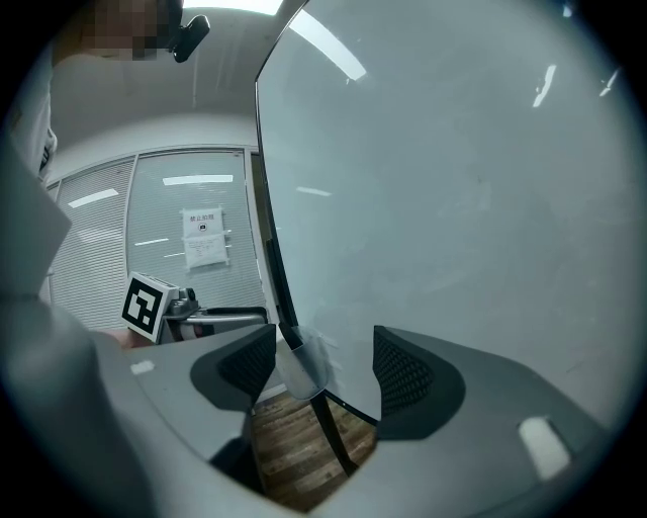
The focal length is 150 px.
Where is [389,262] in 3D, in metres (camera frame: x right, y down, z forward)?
(0.055, 0.005, 0.122)

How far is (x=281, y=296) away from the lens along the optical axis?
0.287m

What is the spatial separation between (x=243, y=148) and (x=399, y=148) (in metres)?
1.825

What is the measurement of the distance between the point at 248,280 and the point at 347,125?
4.309 feet

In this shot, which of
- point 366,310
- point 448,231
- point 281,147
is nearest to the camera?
point 448,231

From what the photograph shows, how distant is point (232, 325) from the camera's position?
0.160 m

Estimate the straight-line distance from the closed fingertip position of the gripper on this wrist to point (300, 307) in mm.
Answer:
153

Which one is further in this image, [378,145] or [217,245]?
[217,245]

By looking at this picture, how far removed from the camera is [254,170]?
53.26 inches

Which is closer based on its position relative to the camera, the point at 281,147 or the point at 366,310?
the point at 366,310

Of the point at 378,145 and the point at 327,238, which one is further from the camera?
the point at 327,238

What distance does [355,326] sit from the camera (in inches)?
6.44

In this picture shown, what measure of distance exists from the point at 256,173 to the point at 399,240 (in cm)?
167.0

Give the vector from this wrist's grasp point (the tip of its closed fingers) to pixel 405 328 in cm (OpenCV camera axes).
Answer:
(7.9, 1.0, 1.1)

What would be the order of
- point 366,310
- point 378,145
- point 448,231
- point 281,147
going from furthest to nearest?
point 281,147 → point 366,310 → point 378,145 → point 448,231

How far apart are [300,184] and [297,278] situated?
143 millimetres

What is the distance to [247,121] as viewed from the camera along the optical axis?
133.3 cm

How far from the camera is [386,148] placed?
0.104m

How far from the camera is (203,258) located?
1.021 metres

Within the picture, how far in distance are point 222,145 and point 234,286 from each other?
55.26 inches

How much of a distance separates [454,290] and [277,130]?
0.344m

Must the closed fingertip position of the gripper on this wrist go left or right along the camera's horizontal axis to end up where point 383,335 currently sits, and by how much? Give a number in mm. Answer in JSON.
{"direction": "right", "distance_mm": 40}

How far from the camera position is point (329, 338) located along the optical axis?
0.206m

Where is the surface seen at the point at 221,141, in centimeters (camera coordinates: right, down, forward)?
(-104.4, -117.9, 116.6)

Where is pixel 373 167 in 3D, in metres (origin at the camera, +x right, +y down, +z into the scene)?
(0.043, -0.076, 0.117)

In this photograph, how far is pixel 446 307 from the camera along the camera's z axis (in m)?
0.091

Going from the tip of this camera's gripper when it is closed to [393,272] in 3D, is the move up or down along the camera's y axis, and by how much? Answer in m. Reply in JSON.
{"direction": "up", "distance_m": 0.039}
